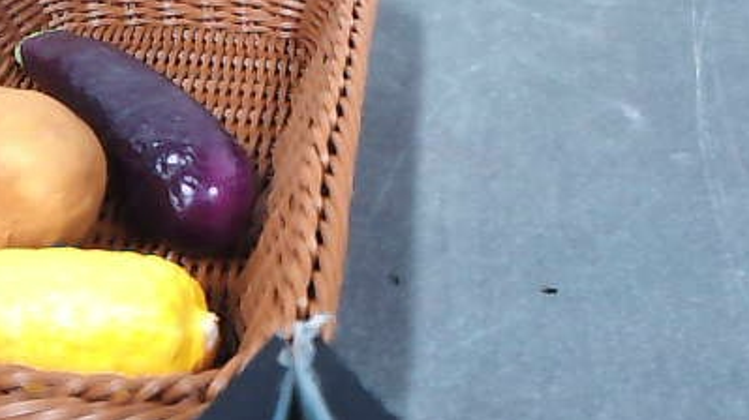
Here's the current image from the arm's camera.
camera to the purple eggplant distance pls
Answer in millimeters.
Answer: Looking through the camera, the purple eggplant is about 263 mm away.
